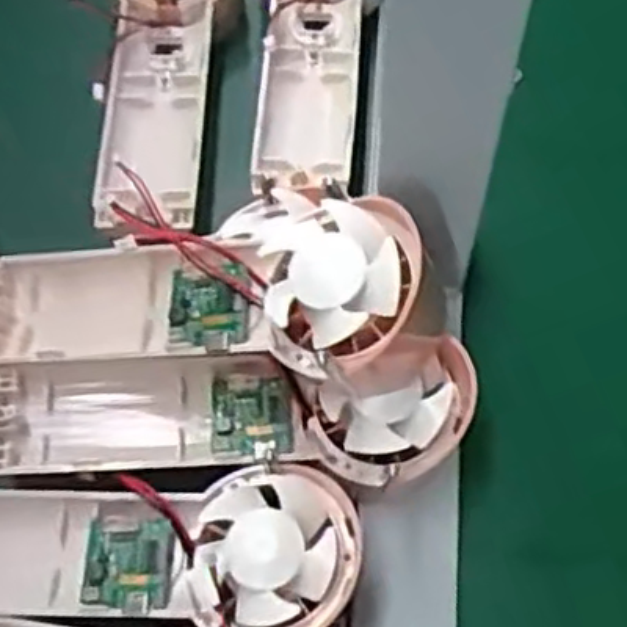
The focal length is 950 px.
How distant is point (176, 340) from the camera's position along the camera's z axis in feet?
1.101

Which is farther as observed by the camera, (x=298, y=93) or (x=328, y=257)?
(x=298, y=93)

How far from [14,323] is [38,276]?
0.020 meters

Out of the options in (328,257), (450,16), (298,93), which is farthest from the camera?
(450,16)

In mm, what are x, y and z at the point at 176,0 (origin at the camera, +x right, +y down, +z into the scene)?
(-63, -144, 438)

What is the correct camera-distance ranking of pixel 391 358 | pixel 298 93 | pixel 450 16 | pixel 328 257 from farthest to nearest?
pixel 450 16 > pixel 298 93 > pixel 391 358 > pixel 328 257

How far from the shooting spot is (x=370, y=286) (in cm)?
30.7

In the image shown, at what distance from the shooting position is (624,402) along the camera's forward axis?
0.444 m

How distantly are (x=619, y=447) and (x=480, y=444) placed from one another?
0.329 feet

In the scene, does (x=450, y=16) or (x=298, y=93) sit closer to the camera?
(x=298, y=93)

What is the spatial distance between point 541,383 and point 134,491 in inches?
7.88

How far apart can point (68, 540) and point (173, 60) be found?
21.2 centimetres

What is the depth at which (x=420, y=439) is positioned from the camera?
1.149ft

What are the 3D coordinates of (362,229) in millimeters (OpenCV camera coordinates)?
(16, -28, 313)

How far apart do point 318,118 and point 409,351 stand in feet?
0.439

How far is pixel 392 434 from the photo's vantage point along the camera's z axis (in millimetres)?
342

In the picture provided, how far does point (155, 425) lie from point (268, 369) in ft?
0.154

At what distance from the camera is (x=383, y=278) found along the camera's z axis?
0.305 meters

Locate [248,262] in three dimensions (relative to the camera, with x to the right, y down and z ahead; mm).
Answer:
(-23, -18, 342)

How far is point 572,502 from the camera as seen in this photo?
0.466 m

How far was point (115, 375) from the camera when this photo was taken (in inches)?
14.28

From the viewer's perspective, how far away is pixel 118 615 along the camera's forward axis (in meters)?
0.333
